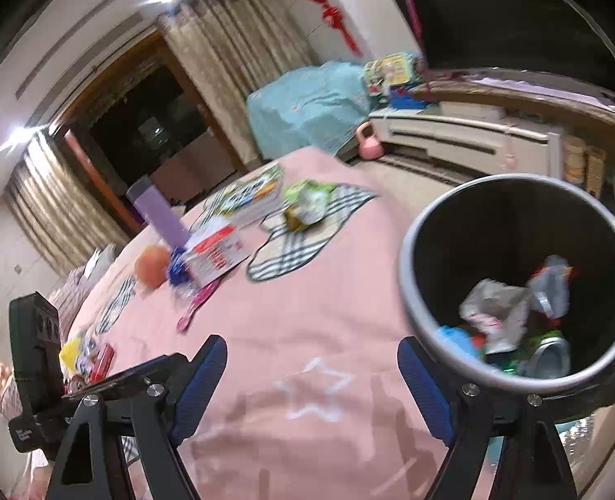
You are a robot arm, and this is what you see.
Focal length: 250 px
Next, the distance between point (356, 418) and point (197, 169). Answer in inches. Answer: Somewhere around 156.2 inches.
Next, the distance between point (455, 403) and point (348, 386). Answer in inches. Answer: Somewhere around 3.9 inches.
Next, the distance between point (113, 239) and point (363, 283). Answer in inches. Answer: Somewhere around 109.7 inches.
